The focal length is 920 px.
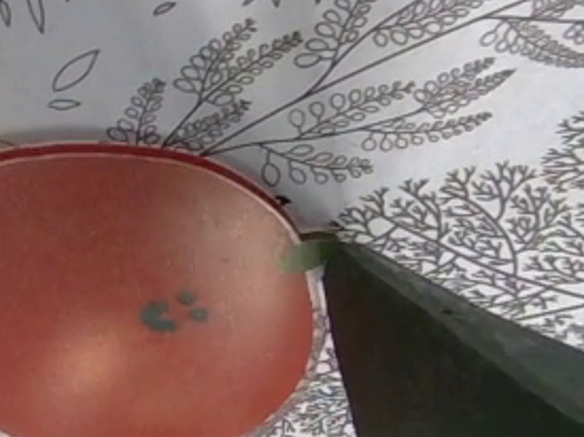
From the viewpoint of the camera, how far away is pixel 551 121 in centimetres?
14.4

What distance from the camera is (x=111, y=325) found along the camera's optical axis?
16.3 centimetres

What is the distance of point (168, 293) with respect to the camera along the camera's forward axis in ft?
0.520

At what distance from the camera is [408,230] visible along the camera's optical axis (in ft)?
0.516

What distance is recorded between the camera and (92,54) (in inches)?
4.93

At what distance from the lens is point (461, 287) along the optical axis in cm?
16.9

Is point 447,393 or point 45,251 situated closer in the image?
point 447,393

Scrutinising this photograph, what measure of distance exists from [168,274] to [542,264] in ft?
0.204

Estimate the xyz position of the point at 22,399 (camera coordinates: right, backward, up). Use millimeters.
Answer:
(-52, -175, -36)

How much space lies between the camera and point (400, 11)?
127 millimetres

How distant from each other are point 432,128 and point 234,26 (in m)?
0.035

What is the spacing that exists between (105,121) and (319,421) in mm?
88

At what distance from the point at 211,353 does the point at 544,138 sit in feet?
0.222

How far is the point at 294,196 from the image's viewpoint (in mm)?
149

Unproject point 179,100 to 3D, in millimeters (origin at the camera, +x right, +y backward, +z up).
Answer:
(-17, -133, 17)

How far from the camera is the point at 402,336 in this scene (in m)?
0.123

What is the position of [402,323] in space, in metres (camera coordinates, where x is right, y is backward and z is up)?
(0.013, -0.123, -0.013)

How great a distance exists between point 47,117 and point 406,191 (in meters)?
0.057
